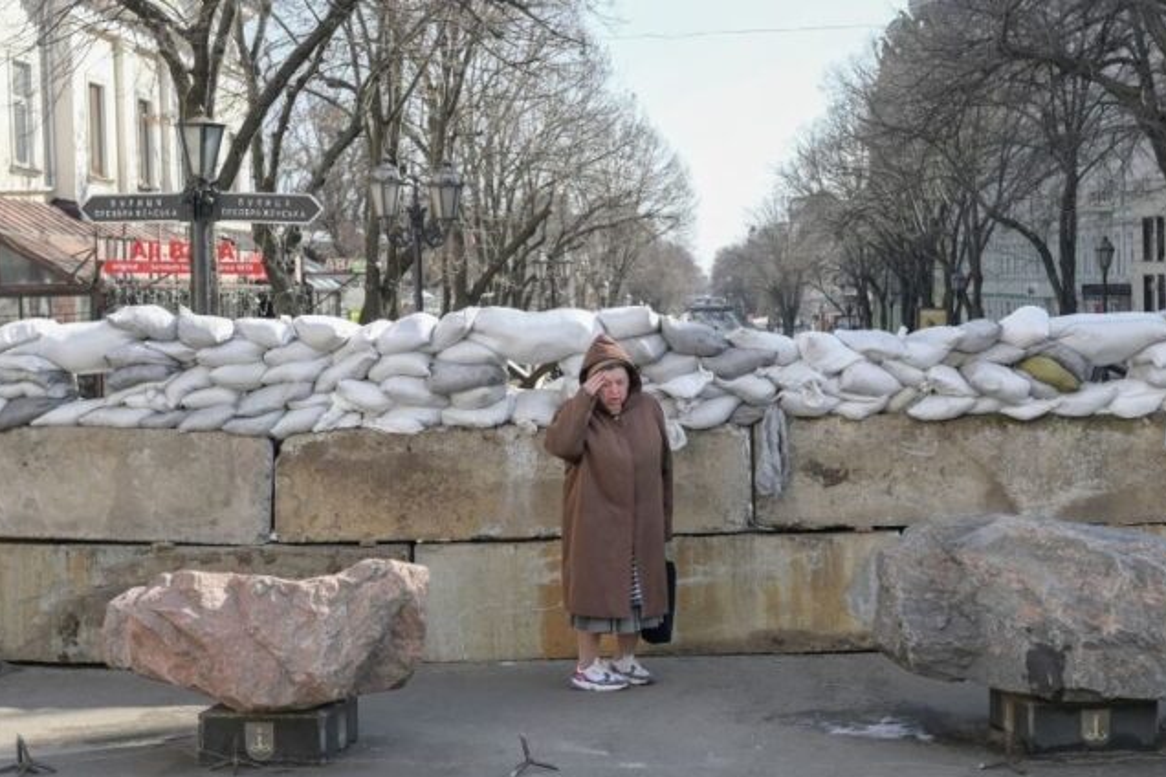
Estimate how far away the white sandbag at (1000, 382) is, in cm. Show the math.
Opposite edges: (961, 369), (1030, 394)
Actual size ≈ 33.1 cm
Size in pixels = √((1030 - 961)² + (394 - 369)²) = 73 px
Focal length ≈ 1850 px
Distance from the camera = focal length × actual size / size in pixels = 1850 × 33.1 / 73 = 838.8 cm
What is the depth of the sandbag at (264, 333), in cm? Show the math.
Opposite edges: (236, 332), (294, 335)
Actual size ≈ 26.5 cm
Size in pixels = √((294 - 236)² + (335 - 332)²) = 58 px
Distance from the camera = focal length × actual size / size in pixels = 1850 × 26.5 / 58 = 845.3 cm
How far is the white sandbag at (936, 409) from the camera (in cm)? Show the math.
Opposite edges: (908, 408), (971, 408)
Actual size ≈ 28.5 cm
Size in pixels = 971 - 908 = 63 px
Distance from the camera = focal length × actual size / size in pixels = 1850 × 28.5 / 63 = 836.9 cm
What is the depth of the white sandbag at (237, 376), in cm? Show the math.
Opposite edges: (209, 375), (265, 370)
Actual size ≈ 25.8 cm
Size in pixels = √((265 - 209)² + (375 - 370)²) = 56 px
Distance from the camera = focal length × actual size / size in pixels = 1850 × 25.8 / 56 = 852.3 cm
